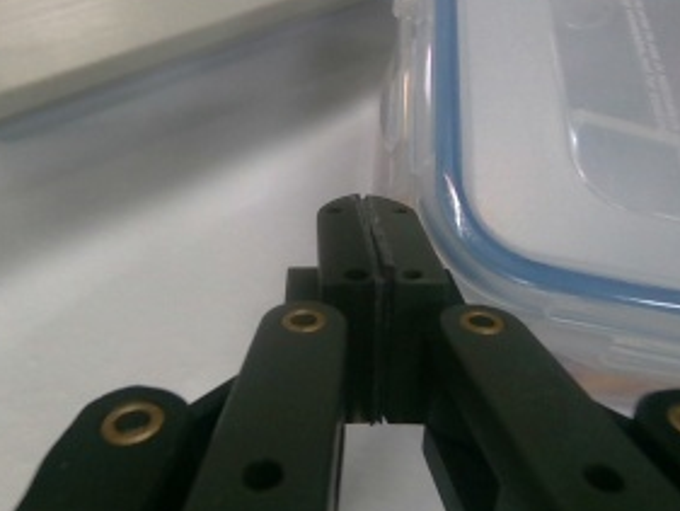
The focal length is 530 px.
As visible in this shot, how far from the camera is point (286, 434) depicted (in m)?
0.058

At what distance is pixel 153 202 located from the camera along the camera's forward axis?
149 mm

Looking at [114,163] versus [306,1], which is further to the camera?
[306,1]

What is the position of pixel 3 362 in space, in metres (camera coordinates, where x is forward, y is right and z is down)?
(0.120, -0.079, 0.025)

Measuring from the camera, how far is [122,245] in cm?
14.0

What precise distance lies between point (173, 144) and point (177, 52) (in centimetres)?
3.4

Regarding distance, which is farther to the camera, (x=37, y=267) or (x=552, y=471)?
(x=37, y=267)

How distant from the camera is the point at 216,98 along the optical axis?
6.77 inches

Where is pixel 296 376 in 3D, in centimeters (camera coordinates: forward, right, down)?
(6.7, -0.6, 1.5)

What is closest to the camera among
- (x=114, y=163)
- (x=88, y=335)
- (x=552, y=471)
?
(x=552, y=471)

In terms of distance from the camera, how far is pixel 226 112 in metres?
0.170

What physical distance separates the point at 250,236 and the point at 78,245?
4.6 cm

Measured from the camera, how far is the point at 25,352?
0.122 m

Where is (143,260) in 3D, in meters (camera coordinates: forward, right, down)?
(0.140, -0.053, 0.001)

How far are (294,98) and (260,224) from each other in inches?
2.07

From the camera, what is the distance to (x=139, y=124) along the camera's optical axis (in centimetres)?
16.0

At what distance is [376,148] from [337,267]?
0.318 feet

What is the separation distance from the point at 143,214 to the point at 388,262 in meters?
0.086

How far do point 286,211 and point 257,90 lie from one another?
49mm

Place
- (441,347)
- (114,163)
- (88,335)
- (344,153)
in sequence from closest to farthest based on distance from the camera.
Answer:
(441,347) → (88,335) → (114,163) → (344,153)

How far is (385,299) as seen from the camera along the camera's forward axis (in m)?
0.087

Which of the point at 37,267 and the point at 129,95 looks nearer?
the point at 37,267

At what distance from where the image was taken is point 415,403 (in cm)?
8.7
